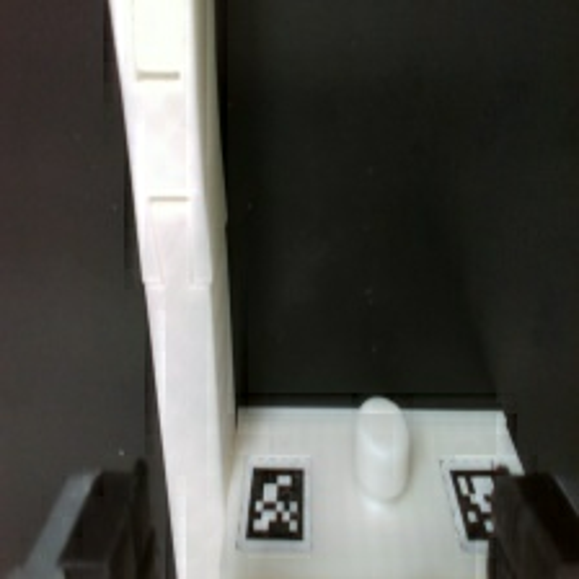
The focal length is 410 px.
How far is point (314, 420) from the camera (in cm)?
17.2
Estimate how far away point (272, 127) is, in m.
0.145
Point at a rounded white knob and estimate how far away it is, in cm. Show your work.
Pixel: (383, 438)
Opposite edges: (355, 449), (409, 449)
Span in pixels = 409 − 355 = 54 px
Physical span ≈ 2.0 cm
Distance = focal length × physical span / span in pixels = 410 × 2.0 / 54 = 15.2 cm
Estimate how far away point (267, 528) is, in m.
0.149
